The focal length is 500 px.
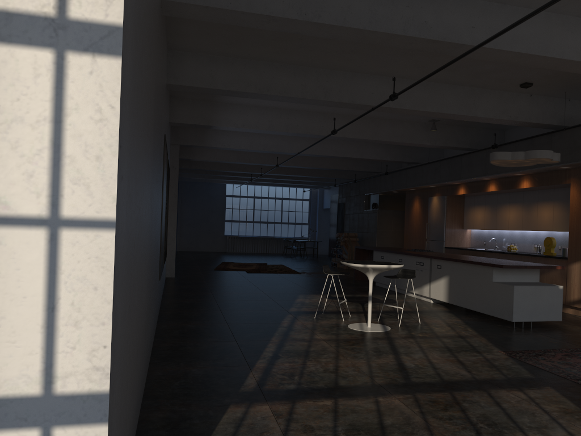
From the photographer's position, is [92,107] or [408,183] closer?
[92,107]

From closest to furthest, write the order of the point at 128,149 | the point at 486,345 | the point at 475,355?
the point at 128,149
the point at 475,355
the point at 486,345

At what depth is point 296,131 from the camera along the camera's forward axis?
35.8 feet

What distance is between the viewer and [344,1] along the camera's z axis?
200 inches

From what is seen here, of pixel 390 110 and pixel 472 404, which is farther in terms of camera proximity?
pixel 390 110

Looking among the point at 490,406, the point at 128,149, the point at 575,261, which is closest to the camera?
the point at 128,149

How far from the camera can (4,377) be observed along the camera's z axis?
1.73 metres

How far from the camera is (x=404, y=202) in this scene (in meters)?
17.6

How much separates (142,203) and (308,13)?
2.86 metres

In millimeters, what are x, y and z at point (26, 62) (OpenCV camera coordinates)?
(-987, -576, 1740)

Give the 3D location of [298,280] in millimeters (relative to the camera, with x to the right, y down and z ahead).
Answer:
(-351, 1385, 13455)

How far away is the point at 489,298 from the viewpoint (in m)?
8.23

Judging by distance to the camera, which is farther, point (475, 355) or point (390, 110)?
point (390, 110)

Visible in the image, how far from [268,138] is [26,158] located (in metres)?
12.1

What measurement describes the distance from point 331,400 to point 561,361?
3116mm

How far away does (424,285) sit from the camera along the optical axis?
1038 centimetres

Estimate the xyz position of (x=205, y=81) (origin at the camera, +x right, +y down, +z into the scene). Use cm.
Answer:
(-160, -221, 754)

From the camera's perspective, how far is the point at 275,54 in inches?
293

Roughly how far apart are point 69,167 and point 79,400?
83 centimetres

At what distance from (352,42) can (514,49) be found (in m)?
2.19

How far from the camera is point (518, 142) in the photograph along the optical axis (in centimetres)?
1014

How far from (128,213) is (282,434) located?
1984 millimetres

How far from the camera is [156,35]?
161 inches
